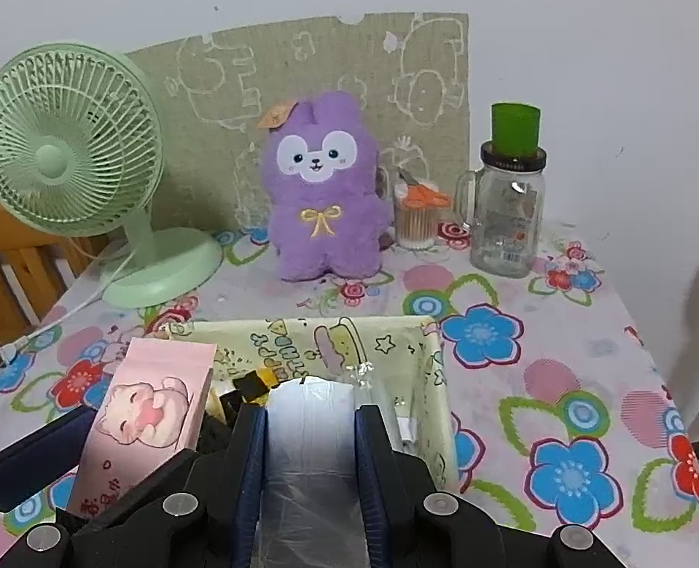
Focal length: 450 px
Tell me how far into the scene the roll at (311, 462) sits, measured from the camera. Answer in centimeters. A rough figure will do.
around 10cm

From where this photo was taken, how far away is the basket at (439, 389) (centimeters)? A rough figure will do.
around 24cm

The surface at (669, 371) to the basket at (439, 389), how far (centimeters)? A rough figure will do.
around 80cm

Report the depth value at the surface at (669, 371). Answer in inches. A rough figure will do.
around 29in

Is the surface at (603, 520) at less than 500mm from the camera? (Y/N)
Y

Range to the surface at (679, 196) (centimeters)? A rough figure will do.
around 55cm

